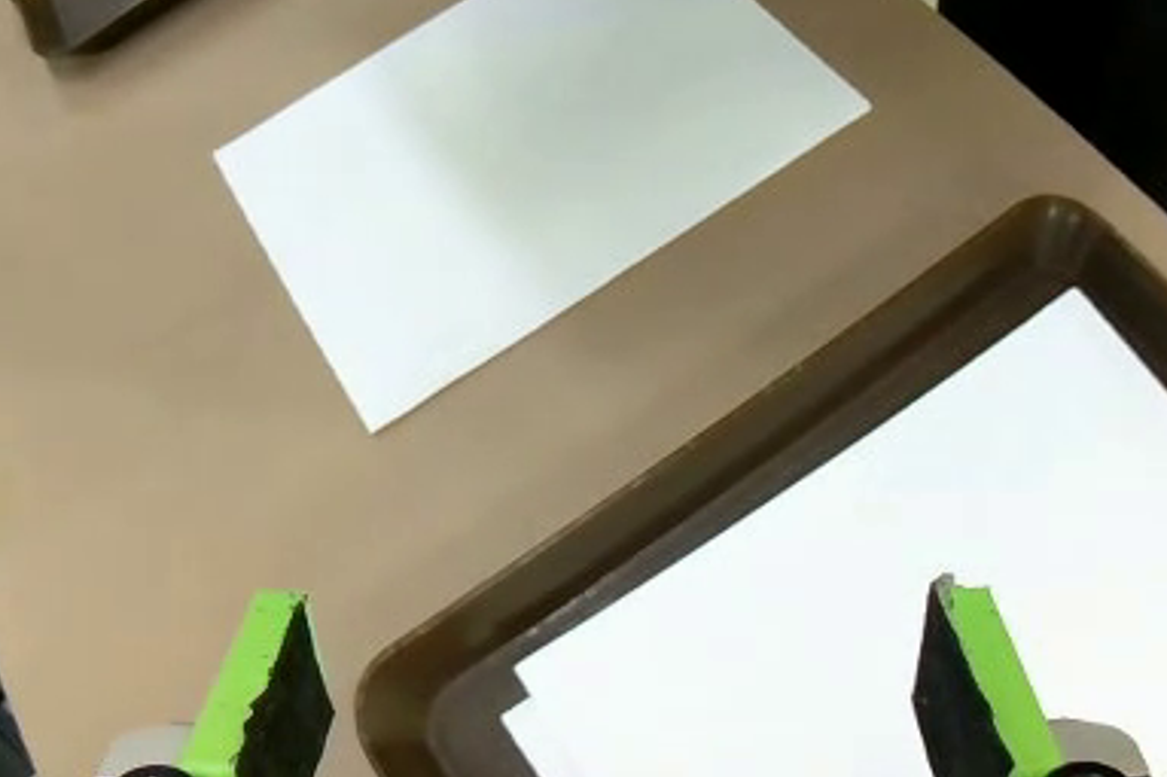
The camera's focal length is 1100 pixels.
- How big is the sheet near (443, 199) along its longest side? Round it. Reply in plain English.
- My estimate is 29 centimetres.
